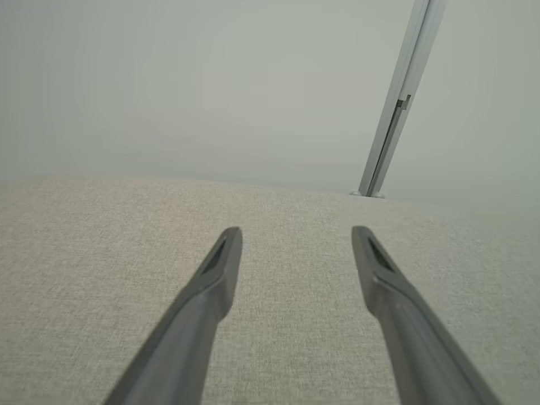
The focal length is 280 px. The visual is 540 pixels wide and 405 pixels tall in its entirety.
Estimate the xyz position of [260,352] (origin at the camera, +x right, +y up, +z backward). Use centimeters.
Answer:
(-0.6, -10.1, -19.0)

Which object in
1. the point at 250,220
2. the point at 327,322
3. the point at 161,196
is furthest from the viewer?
the point at 161,196

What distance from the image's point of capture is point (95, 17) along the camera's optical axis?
516mm

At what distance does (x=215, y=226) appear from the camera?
0.311 m

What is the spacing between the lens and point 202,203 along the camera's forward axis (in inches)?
14.13

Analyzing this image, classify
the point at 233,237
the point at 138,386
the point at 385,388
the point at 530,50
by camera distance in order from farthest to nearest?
the point at 530,50, the point at 385,388, the point at 233,237, the point at 138,386

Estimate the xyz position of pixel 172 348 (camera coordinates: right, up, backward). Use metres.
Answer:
(-0.022, -0.033, -0.065)

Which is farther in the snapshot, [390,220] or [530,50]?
[530,50]

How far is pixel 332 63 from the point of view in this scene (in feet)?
1.849

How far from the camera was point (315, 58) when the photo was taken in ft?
1.837

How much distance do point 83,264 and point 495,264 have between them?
1.368 feet

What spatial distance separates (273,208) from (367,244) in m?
0.275

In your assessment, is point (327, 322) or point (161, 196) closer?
point (327, 322)

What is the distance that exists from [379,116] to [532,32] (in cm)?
37.5

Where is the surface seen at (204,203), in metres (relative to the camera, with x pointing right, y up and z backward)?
(-0.081, -0.001, -0.359)

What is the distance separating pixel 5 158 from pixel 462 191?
3.696 ft

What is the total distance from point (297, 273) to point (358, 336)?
75 mm

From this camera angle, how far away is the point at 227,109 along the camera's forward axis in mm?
614

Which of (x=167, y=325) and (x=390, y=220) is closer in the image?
(x=167, y=325)

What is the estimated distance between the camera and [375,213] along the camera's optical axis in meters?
0.374

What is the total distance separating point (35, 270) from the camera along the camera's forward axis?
0.796 feet

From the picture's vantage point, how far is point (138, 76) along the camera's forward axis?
0.576 metres

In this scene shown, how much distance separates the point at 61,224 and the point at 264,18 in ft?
1.575
